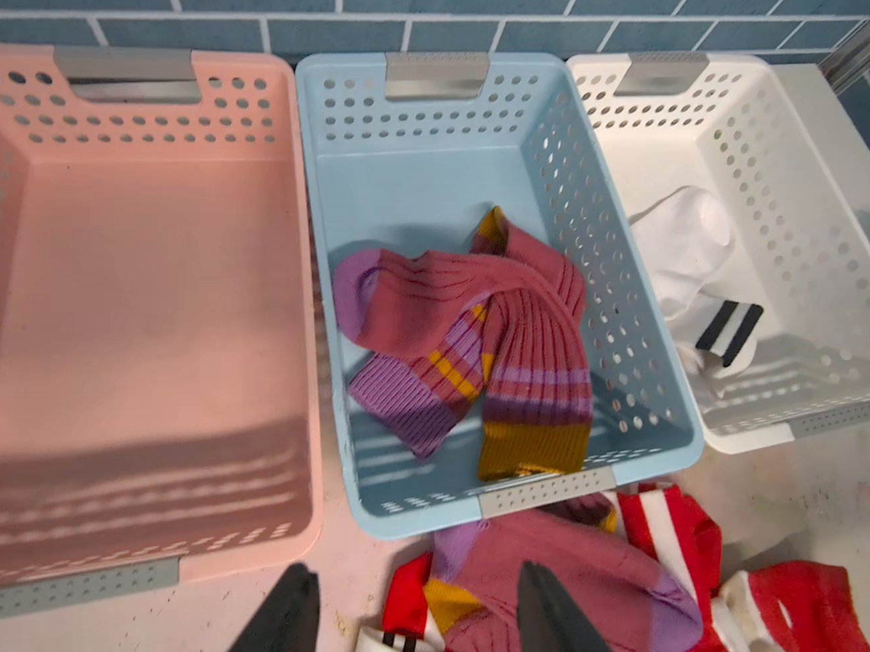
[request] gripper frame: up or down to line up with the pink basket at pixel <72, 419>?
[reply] down
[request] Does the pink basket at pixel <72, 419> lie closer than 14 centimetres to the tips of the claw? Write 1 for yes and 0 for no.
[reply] 0
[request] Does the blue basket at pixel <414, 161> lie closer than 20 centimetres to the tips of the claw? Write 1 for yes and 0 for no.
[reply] 0
